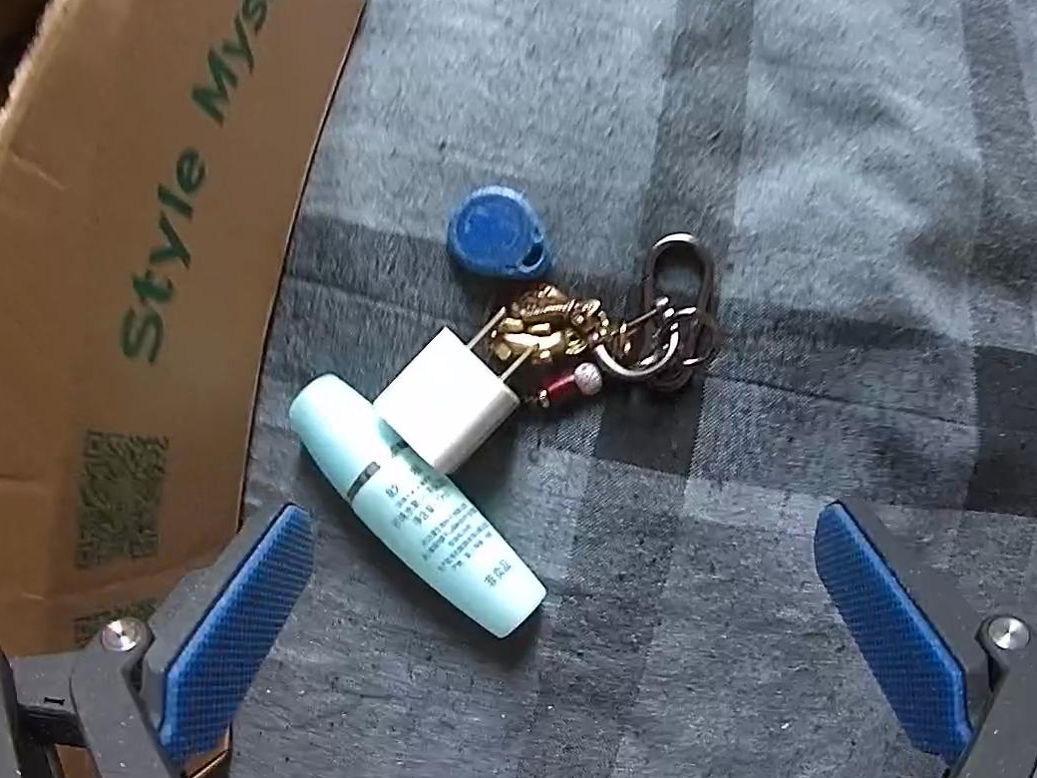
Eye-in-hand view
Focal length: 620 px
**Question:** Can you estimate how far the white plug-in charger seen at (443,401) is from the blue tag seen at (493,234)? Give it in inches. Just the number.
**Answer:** 2.0

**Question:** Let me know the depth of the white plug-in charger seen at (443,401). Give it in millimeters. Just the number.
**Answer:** 155

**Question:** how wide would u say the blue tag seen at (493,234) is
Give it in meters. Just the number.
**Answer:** 0.029

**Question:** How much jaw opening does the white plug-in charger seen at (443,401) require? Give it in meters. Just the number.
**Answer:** 0.029

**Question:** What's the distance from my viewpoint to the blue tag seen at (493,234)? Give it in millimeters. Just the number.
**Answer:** 177

